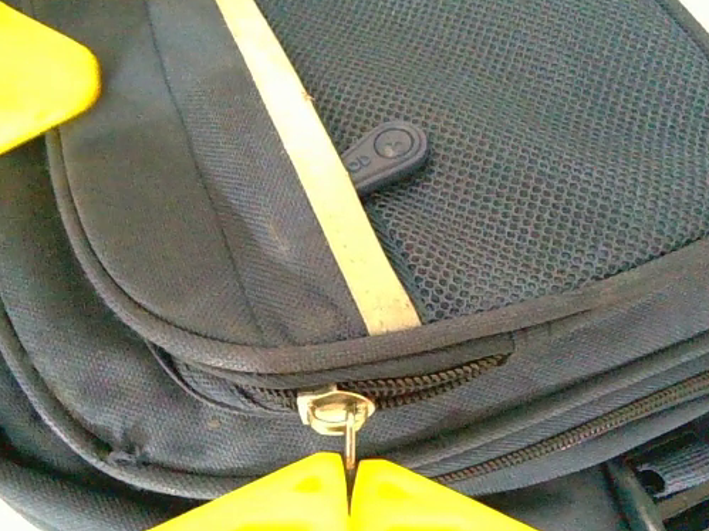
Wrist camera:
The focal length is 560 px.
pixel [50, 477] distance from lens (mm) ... 129
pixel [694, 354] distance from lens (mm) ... 125
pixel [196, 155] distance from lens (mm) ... 131
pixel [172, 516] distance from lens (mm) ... 124
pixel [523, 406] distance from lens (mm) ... 121
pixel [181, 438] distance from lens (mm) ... 116
